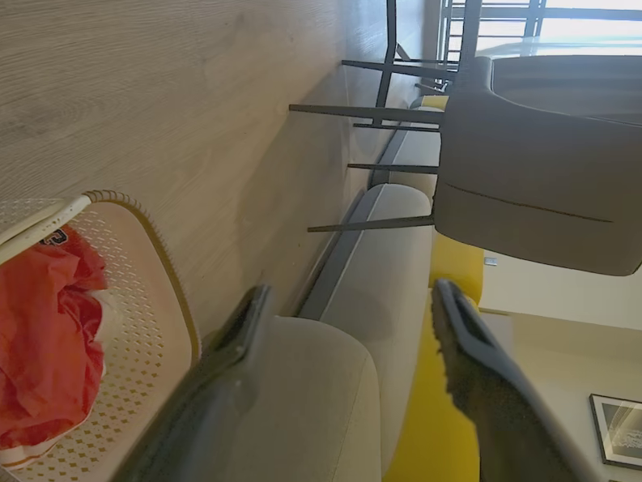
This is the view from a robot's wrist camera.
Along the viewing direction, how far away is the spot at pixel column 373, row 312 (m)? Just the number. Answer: 1.187
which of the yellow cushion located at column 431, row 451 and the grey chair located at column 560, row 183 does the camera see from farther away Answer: yellow cushion
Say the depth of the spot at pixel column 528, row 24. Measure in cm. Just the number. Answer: 334.1
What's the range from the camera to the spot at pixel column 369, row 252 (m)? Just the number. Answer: 1.430
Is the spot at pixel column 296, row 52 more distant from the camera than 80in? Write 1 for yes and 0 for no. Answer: 0
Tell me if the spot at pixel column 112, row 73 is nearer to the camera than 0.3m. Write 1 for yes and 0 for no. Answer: 0
